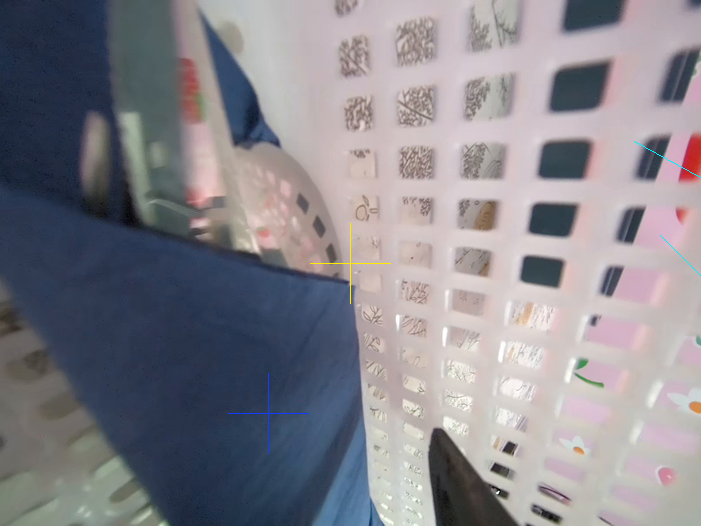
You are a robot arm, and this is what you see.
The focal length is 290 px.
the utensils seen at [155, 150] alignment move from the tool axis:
0.038 meters to the left; 0.083 meters up
